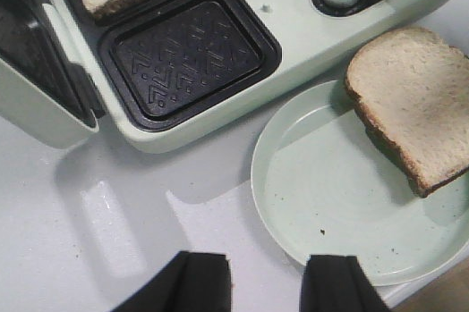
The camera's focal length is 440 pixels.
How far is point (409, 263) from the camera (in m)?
0.34
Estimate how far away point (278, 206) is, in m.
0.37
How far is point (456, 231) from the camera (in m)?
0.35
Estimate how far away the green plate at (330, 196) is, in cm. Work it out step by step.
True size ≈ 18.0 cm
Edges: (259, 137), (458, 252)
Size in pixels = sqrt((458 - 259)^2 + (252 - 137)^2) = 230 px
Distance = focal length * true size / size in pixels = 440 * 18.0 / 230 = 34.4 cm
